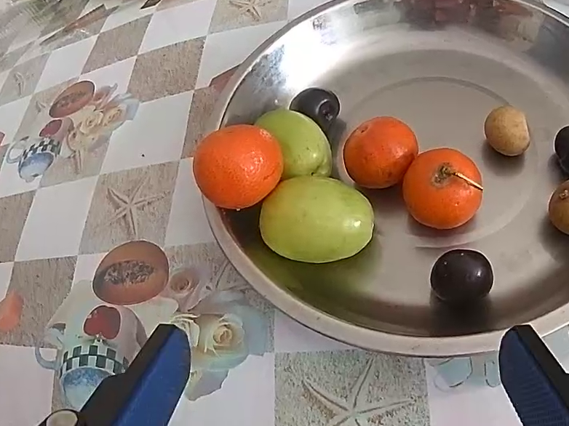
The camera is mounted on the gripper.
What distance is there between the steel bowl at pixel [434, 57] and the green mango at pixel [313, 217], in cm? around 15.0 cm
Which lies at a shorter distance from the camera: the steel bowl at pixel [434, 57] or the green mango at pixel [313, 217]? the green mango
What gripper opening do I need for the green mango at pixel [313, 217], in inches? around 2.0 in
